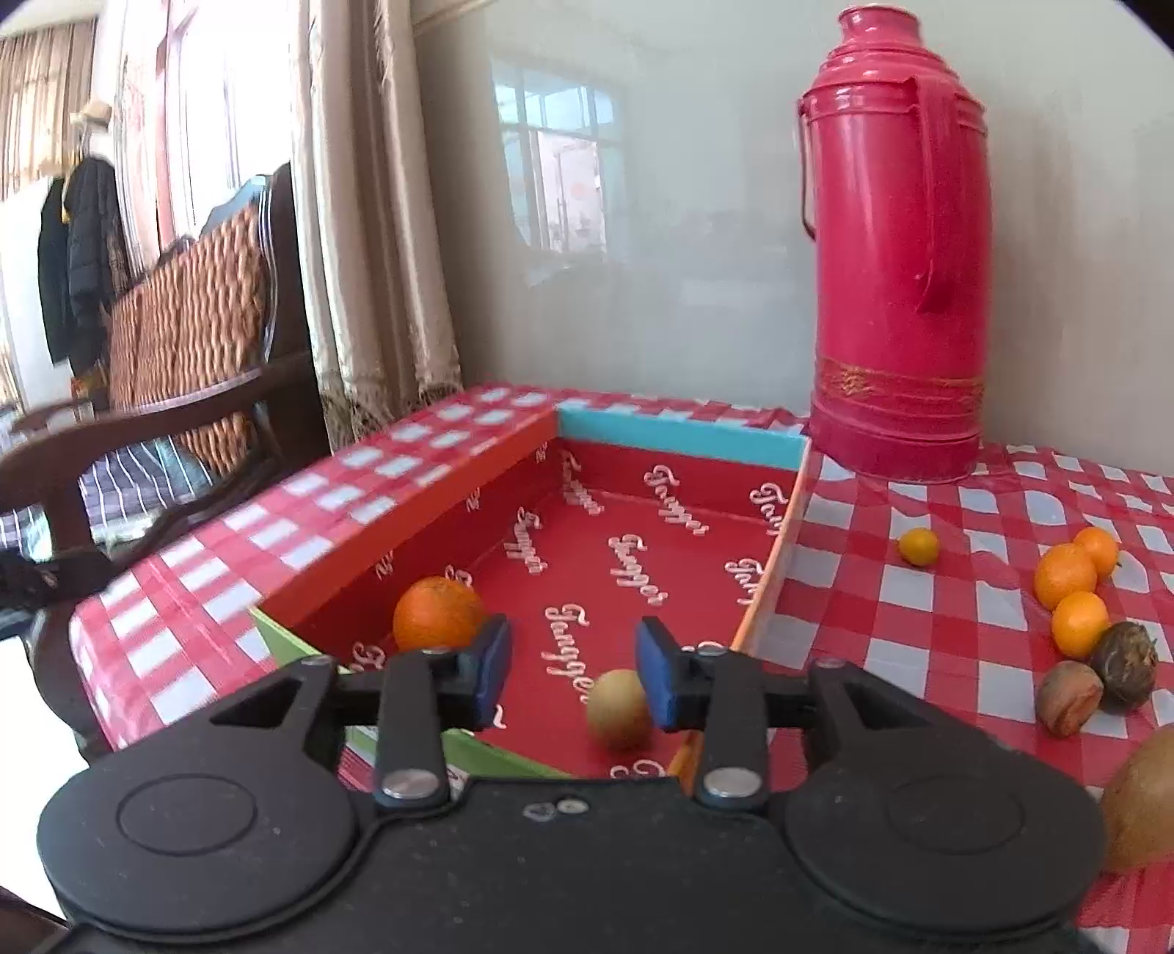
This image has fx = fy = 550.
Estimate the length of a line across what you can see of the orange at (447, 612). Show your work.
True span ≈ 4.0 cm
Endpoints: (392, 614), (486, 611)
Apparent span = √((486 - 392)² + (614 - 611)²) = 94 px
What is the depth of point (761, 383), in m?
0.527
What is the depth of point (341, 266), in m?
0.579
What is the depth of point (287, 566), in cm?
31.9
